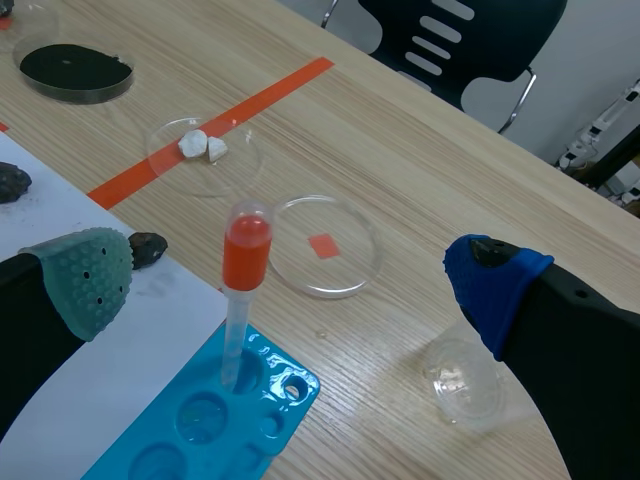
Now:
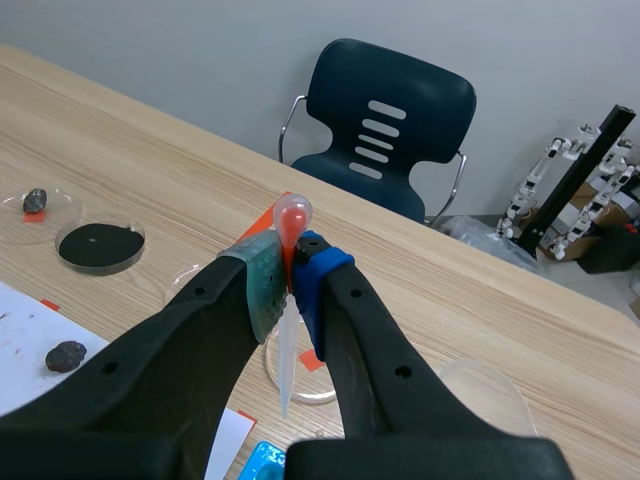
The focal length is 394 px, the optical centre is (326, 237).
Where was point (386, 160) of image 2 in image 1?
[439, 72]
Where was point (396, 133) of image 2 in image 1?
[458, 38]
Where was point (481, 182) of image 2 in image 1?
[538, 122]
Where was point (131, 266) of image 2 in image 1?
[111, 100]
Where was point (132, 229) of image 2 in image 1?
[120, 60]
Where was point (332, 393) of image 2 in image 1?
[347, 290]
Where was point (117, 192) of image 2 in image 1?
[109, 17]
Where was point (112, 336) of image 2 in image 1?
[70, 173]
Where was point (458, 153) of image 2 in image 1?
[528, 70]
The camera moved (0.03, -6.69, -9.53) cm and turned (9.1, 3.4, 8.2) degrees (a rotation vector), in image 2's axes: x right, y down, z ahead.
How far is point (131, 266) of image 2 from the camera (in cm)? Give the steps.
Same point in image 1: (111, 100)
Lens distortion: small
Corrected for the turn = (111, 100) rotated by (-9.1, -3.4, -8.2) degrees = (75, 196)
Disparity in y = 196 - 266 = -70 px
Pixels from centre = 196 - 237 = -41 px
Depth = (focal length * move down - pixels from centre * move ahead) / disparity = (394 * (-6.69) - (-41) * (-9.53)) / (-70) = (-2635.86 - 390.73) / (-70) = -3026.59 / (-70) = 43.2 cm
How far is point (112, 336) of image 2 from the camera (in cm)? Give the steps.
Same point in image 1: (70, 173)
Lens distortion: small
Corrected for the turn = (70, 173) rotated by (-9.1, -3.4, -8.2) degrees = (35, 275)
Disparity in x = 35 - 112 = -77 px
Pixels from centre = 35 - 326 = -291 px
Depth = (focal length * move right - pixels from centre * move ahead) / disparity = (394 * 0.03 - (-291) * (-9.53)) / (-77) = (11.82 - 2773.23) / (-77) = -2761.41 / (-77) = 35.9 cm
